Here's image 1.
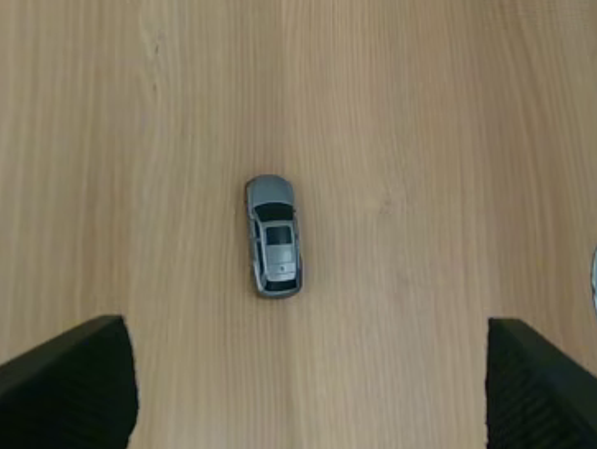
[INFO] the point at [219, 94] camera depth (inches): 15
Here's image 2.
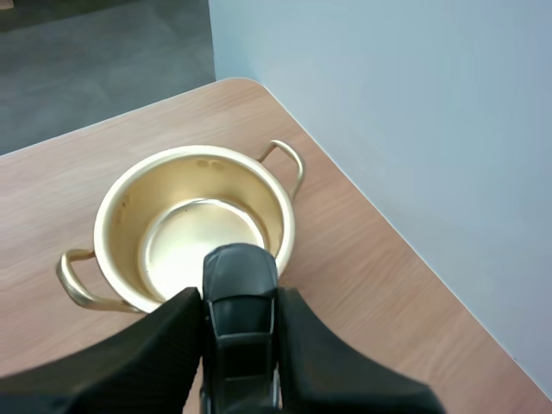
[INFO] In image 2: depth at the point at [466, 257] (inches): 12
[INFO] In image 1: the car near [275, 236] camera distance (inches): 14
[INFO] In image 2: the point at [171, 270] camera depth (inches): 13
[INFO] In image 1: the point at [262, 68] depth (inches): 15
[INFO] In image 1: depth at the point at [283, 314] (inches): 14
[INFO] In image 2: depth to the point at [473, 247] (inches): 12
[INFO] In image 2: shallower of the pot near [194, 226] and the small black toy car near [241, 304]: small black toy car
